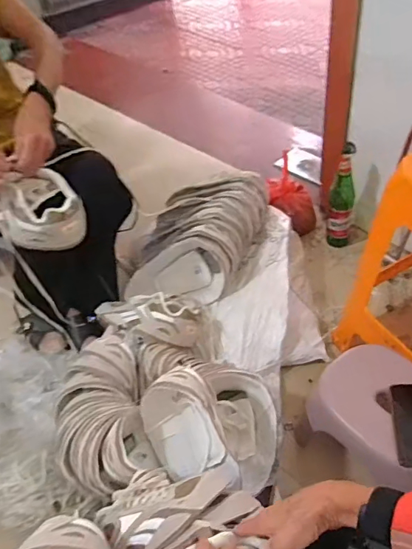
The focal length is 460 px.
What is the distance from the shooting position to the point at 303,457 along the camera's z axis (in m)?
0.932

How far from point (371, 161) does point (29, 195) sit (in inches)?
34.21

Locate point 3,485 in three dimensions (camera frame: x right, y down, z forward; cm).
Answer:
(-40.4, 42.6, 91.6)

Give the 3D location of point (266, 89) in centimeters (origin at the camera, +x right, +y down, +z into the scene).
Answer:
(28.9, -79.3, 228.9)

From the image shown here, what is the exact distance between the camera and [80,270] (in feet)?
4.007

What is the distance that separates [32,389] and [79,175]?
0.534 metres

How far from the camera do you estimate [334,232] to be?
54.30 inches

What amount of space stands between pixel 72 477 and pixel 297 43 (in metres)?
2.475

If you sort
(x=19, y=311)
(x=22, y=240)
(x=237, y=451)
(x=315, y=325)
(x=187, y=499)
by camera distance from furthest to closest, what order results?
(x=19, y=311), (x=315, y=325), (x=22, y=240), (x=237, y=451), (x=187, y=499)

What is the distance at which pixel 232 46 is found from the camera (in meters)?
2.726

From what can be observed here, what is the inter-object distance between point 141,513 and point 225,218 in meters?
0.731

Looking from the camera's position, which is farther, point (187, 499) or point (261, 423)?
point (261, 423)

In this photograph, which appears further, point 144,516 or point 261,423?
point 261,423

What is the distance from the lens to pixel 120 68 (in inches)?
103.99

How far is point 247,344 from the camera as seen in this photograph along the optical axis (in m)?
1.091

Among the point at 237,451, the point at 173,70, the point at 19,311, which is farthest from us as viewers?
the point at 173,70

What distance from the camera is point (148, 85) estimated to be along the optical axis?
2520mm

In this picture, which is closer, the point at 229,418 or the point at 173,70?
the point at 229,418

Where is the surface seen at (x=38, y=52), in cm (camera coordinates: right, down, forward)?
(-33.3, -43.8, 115.3)

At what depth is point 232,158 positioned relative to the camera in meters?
2.037

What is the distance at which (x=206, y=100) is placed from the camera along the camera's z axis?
2347 mm

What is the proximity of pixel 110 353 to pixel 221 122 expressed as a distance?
4.989 feet

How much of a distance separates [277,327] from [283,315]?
0.037m
